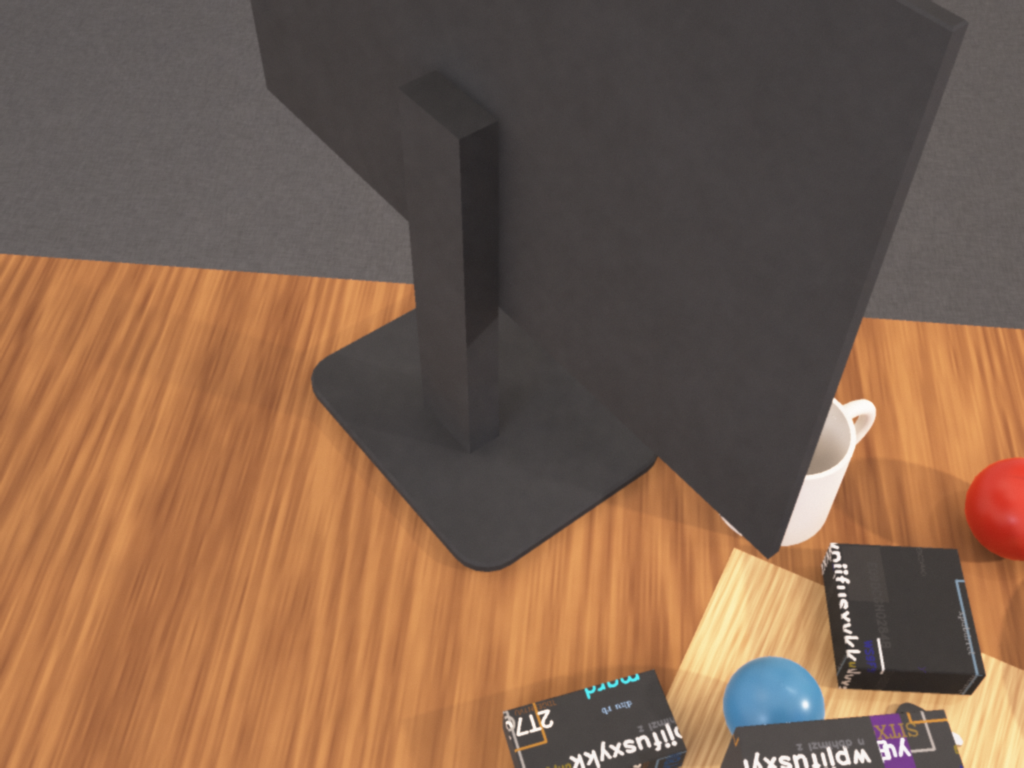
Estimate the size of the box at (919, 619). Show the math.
Real span ≈ 8.4 cm
Endpoints: (828, 615), (973, 622)
Span in the image = √((973 - 828)² + (622 - 615)²) = 145 px
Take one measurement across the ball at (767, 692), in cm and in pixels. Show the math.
Real span ≈ 5.2 cm
Endpoints: (723, 700), (816, 684)
Span in the image = √((816 - 723)² + (700 - 684)²) = 94 px
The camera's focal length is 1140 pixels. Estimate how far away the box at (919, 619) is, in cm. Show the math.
Distance = focal length · real span / span in the image = 1140 · 8.4 / 145 = 66.0 cm
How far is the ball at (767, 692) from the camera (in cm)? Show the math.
Distance = focal length · real span / span in the image = 1140 · 5.2 / 94 = 63.1 cm
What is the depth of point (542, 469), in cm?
77.6
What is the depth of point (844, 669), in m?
0.68
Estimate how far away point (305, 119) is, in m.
0.80
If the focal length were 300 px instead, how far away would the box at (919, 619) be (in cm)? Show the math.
Distance = focal length · real span / span in the image = 300 · 8.4 / 145 = 17.4 cm
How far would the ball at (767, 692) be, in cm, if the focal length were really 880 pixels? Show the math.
Distance = focal length · real span / span in the image = 880 · 5.2 / 94 = 48.7 cm
